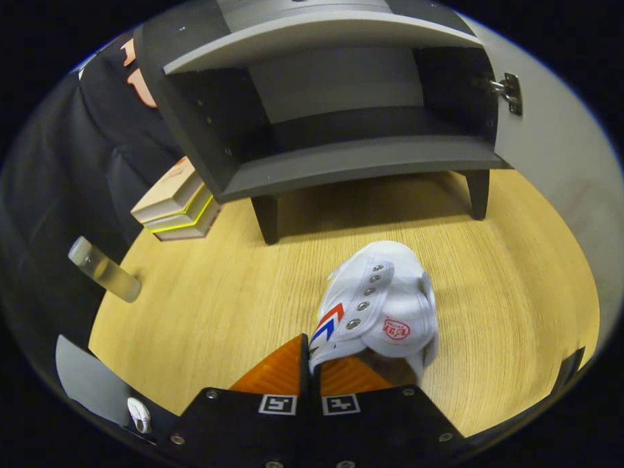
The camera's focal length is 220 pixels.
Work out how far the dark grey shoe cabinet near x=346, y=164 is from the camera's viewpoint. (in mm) 209
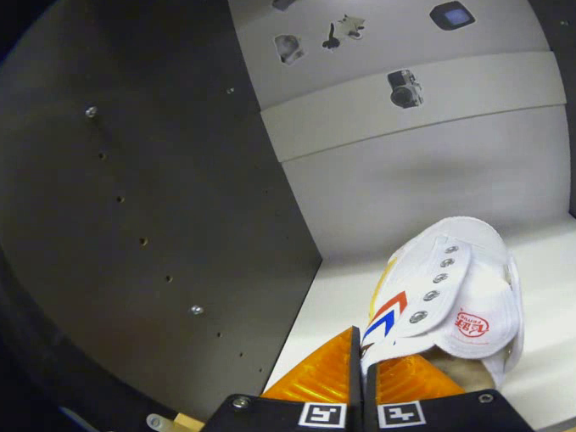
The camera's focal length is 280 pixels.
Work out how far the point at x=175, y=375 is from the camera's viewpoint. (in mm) 158
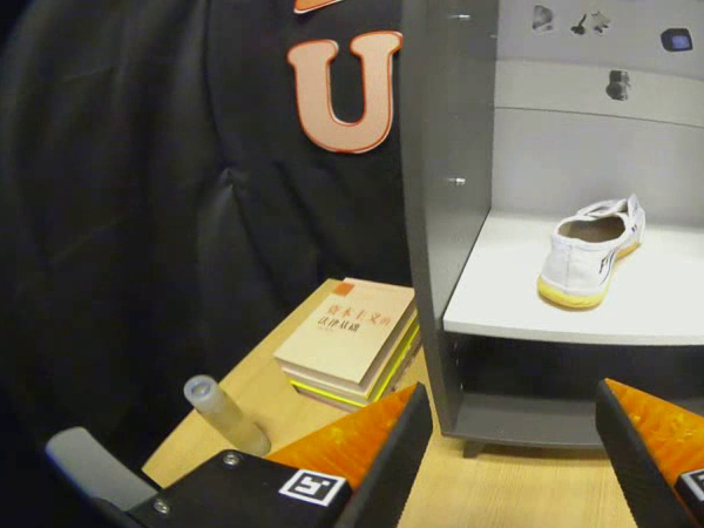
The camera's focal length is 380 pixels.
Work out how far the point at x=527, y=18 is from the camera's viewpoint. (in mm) 363
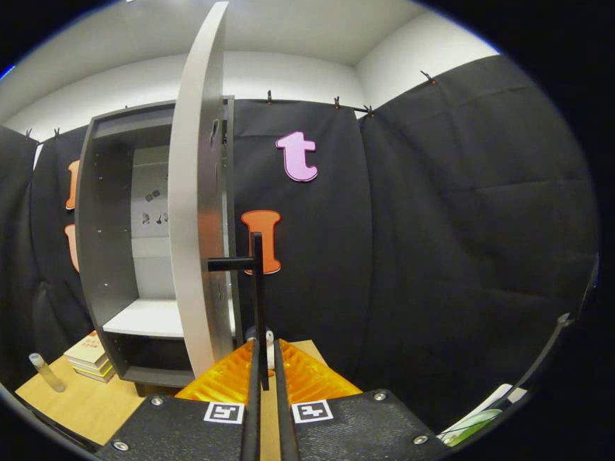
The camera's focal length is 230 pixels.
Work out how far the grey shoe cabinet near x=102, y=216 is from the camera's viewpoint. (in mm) 407
